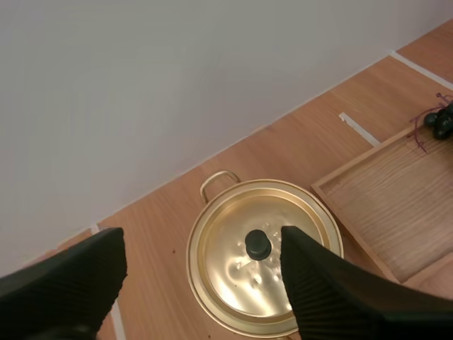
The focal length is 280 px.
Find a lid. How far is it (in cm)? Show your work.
Location: (233, 265)
Edge pixels: (217, 322), (300, 187)
Span in the image = √((300 - 217)² + (322 - 187)²) = 158 px
Physical span ≈ 17.1 cm
Depth = focal length · physical span / span in the image = 280 · 17.1 / 158 = 30.3 cm
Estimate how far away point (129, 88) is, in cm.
31.7
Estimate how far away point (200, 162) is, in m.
0.475
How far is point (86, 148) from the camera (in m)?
0.347
